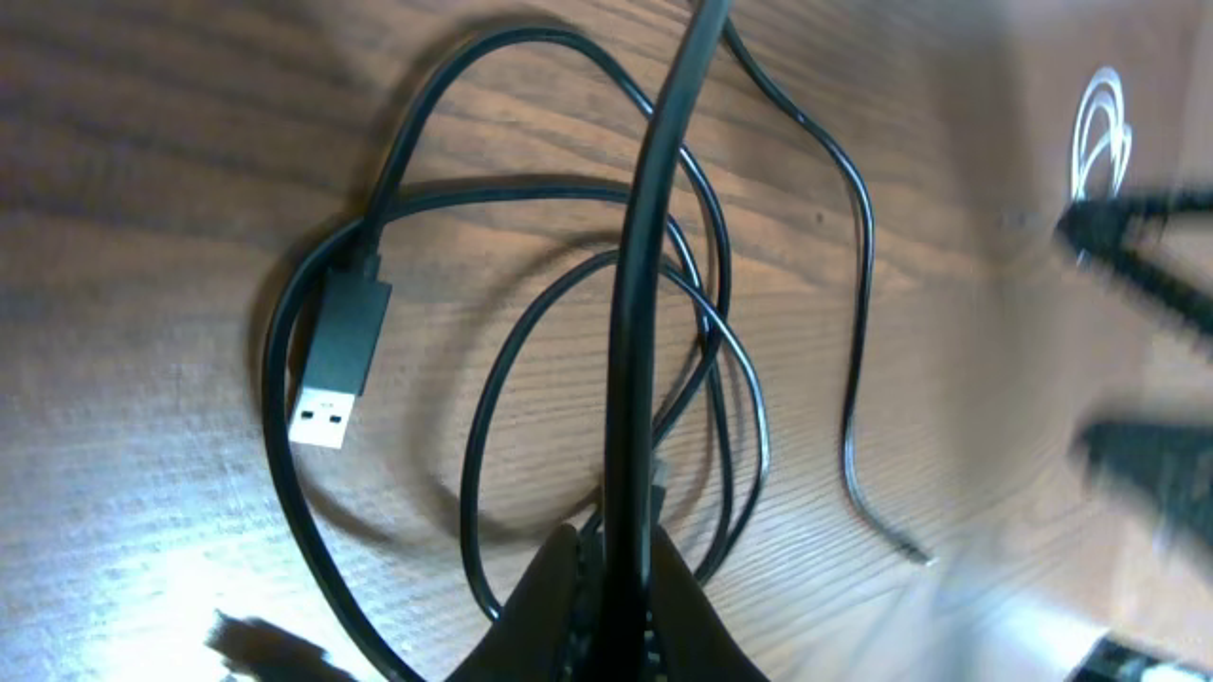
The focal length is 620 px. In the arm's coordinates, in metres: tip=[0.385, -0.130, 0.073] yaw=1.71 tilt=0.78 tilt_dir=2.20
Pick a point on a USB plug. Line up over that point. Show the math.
USB plug: pixel (340, 370)
Where the gripper would land: (396, 444)
Error right in the image ≈ -0.014 m
Error up in the image ≈ 0.021 m
Image right, in the arm's axes = (cos(yaw), sin(yaw)) = (cos(1.71), sin(1.71)) = (-0.139, 0.990)
Image up, in the arm's axes = (-sin(yaw), cos(yaw)) = (-0.990, -0.139)
Move = error right × image right + error up × image up = -0.014 × (-0.139, 0.990) + 0.021 × (-0.990, -0.139) = (-0.019, -0.017) m
Goal = tip + move = (0.385, -0.130) + (-0.019, -0.017) = (0.366, -0.147) m
Length of the move = √((-0.019)² + (-0.017)²) = 0.025 m
Lined up to begin with (within 0.02 m)? 0.025 ≥ 0.02, so no
